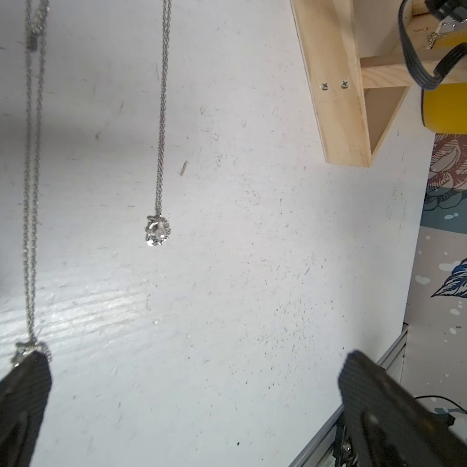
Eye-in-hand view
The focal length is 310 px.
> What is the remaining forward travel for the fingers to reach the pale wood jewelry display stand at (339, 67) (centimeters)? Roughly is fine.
17 centimeters or so.
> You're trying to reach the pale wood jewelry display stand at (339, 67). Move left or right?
right
